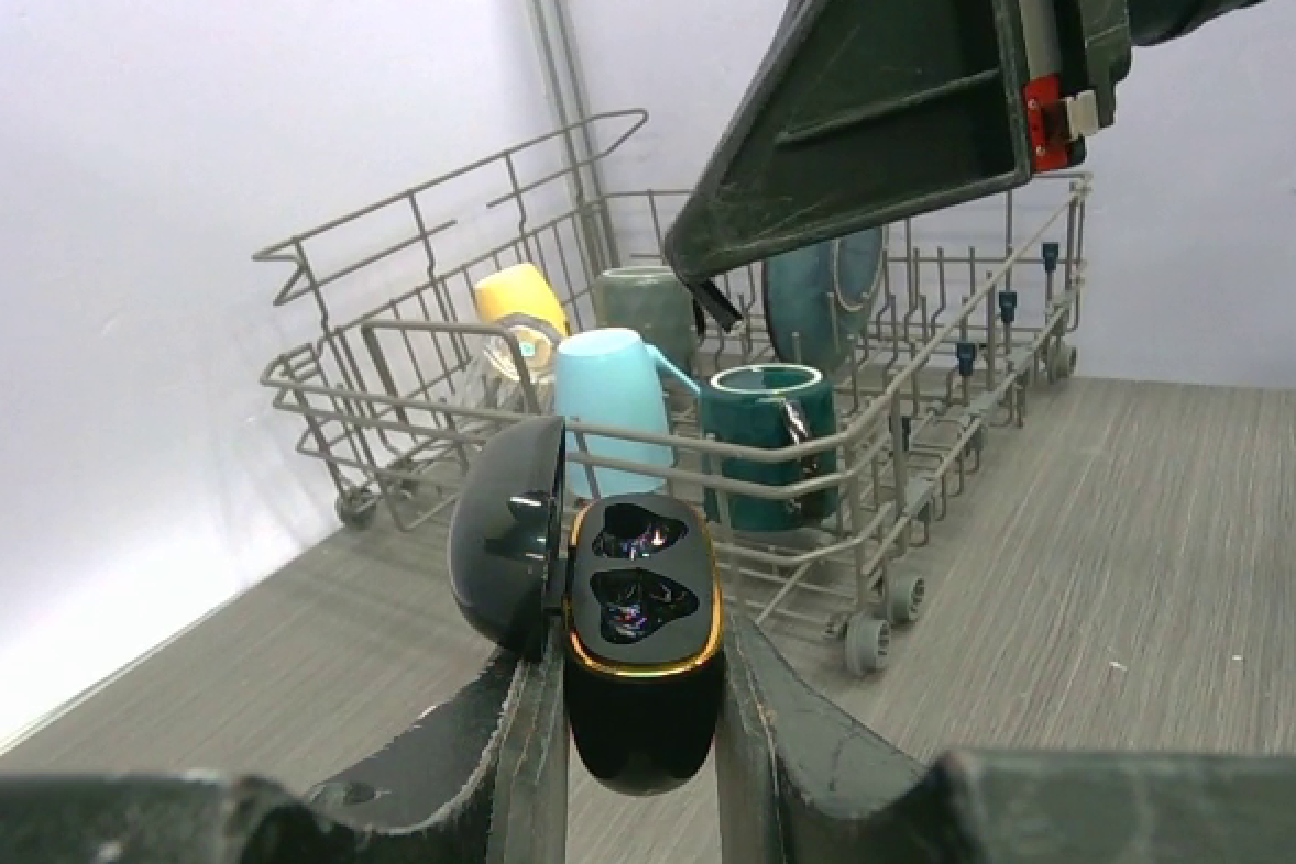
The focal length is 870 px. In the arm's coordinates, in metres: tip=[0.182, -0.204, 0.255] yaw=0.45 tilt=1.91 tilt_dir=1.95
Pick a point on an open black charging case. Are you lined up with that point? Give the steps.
Open black charging case: pixel (641, 632)
Going straight down, the gripper lands at: (645, 631)
Error right in the picture ≈ 0.003 m
Error up in the picture ≈ -0.023 m
Picture right, in the arm's axes = (cos(yaw), sin(yaw)) = (cos(0.45), sin(0.45)) = (0.900, 0.435)
Picture up, in the arm's axes = (-sin(yaw), cos(yaw)) = (-0.435, 0.900)
Move = error right × picture right + error up × picture up = 0.003 × (0.900, 0.435) + (-0.023) × (-0.435, 0.900) = (0.013, -0.019) m
Goal = tip + move = (0.182, -0.204) + (0.013, -0.019) = (0.195, -0.223) m
Distance to move = √(0.013² + (-0.019)²) = 0.023 m
Lined up (within 0.02 m)? 0.023 ≥ 0.02, so no
